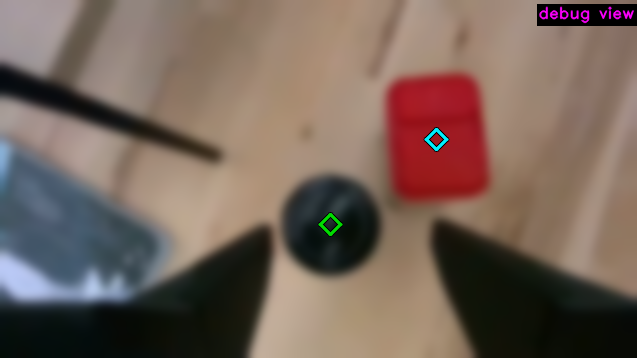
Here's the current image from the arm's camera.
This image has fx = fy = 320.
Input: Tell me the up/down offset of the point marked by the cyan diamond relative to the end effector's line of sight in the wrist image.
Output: 2.0cm up
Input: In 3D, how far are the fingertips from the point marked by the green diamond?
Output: approx. 2.9cm
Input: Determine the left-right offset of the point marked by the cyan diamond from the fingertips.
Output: 4.7cm right
